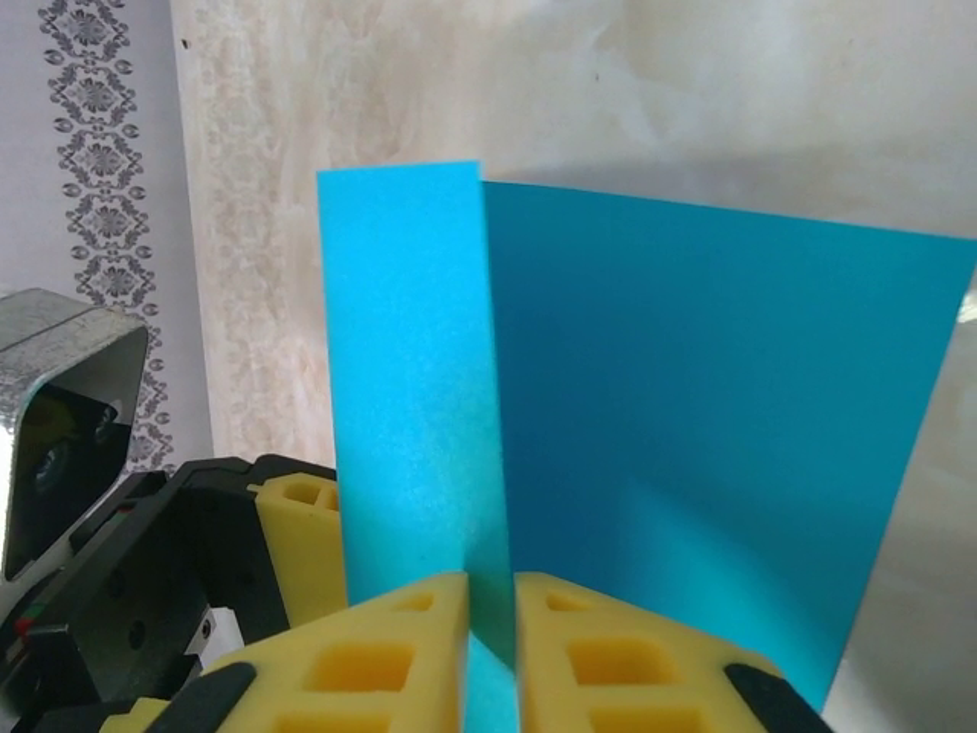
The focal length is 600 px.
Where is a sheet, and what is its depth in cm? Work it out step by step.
Location: (414, 368)
Opposite edges: (336, 425), (890, 512)
Apparent span = √((890 - 336)² + (512 - 425)²) = 561 px
True span ≈ 8.4 cm
Distance = focal length × true span / apparent span = 600 × 8.4 / 561 = 9.0 cm
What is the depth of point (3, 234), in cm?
55.5
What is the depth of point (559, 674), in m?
0.06
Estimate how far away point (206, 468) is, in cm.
17.3
